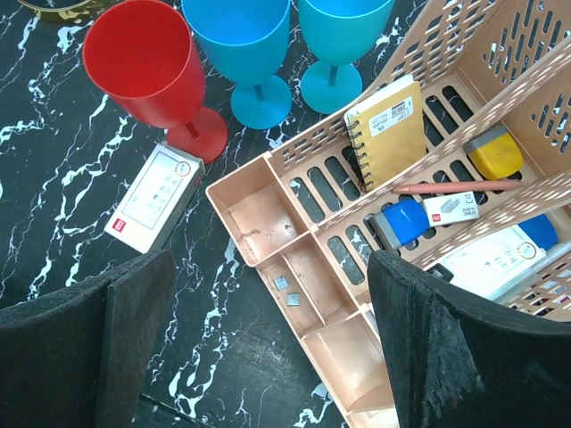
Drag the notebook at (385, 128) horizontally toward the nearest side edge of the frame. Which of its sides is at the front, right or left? right
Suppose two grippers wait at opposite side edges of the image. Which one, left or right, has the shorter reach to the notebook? right
